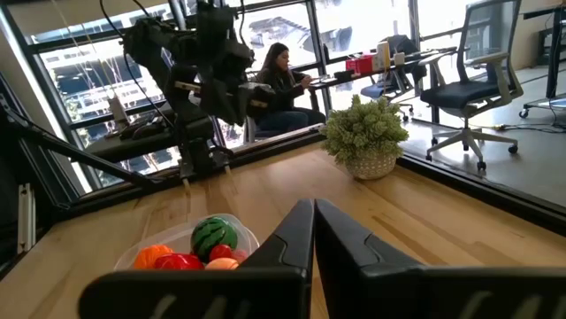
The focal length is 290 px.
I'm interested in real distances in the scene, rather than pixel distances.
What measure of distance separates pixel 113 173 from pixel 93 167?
46mm

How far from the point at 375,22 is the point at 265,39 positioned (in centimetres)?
145.0

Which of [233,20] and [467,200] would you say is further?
[233,20]

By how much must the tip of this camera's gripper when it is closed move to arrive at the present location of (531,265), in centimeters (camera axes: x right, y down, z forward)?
(24.8, 9.1, 19.2)

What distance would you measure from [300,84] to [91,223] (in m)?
2.393

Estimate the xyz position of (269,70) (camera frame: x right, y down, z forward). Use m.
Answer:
(-0.171, -0.876, 2.787)

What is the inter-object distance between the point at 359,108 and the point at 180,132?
0.446 m

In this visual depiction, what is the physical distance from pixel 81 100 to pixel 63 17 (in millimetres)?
818

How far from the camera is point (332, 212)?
91 mm

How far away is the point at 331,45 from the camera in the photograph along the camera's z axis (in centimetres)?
357.0

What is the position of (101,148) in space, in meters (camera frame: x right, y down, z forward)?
(-0.741, -0.051, 1.139)

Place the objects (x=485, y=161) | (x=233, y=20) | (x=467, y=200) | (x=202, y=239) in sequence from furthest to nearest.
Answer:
1. (x=485, y=161)
2. (x=233, y=20)
3. (x=467, y=200)
4. (x=202, y=239)

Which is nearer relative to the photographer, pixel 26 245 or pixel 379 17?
pixel 26 245

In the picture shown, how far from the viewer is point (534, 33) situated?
4001 millimetres

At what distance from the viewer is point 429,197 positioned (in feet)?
1.454

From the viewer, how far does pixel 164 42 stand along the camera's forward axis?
65.6cm

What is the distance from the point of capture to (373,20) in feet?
11.974

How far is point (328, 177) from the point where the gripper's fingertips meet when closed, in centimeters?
47.2

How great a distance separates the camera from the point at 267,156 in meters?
0.793

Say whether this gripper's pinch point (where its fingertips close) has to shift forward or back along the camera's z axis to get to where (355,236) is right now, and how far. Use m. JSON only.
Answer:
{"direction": "back", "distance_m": 0.035}

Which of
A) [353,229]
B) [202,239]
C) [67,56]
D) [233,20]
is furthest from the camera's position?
[67,56]

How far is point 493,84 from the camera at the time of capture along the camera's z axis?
2.108 meters

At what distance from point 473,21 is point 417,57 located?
93.6 centimetres

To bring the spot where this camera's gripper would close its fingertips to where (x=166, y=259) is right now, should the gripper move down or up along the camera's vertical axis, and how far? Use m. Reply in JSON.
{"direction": "down", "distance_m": 0.094}

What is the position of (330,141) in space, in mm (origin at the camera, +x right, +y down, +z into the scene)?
(78, -36, 522)

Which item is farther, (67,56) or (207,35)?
(67,56)

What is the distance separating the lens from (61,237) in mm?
585
